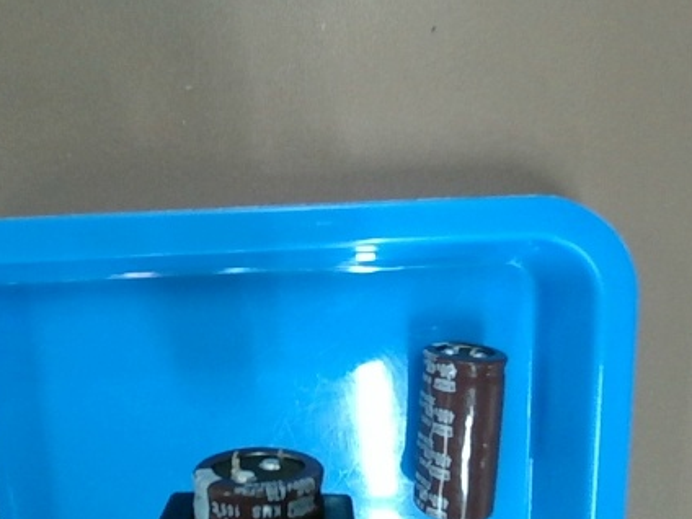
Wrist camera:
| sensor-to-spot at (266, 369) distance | 24 centimeters |
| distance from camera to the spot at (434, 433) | 22 centimeters |
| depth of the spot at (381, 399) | 24 centimeters |
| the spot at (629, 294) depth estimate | 22 centimeters |
